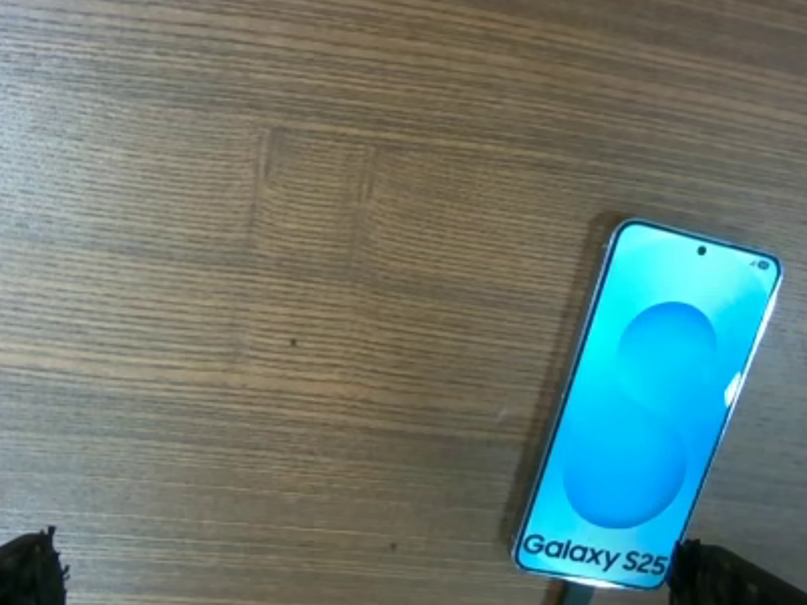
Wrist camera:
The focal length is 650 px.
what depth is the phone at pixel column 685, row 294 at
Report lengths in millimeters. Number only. 244
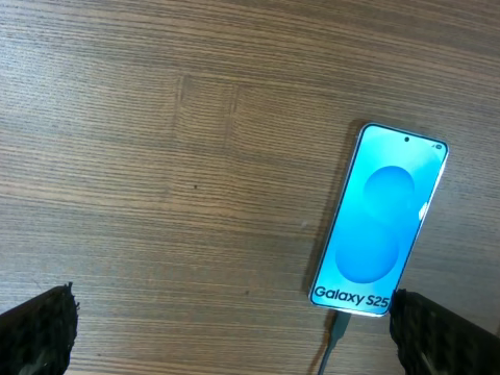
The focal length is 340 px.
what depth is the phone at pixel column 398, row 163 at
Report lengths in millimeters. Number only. 244
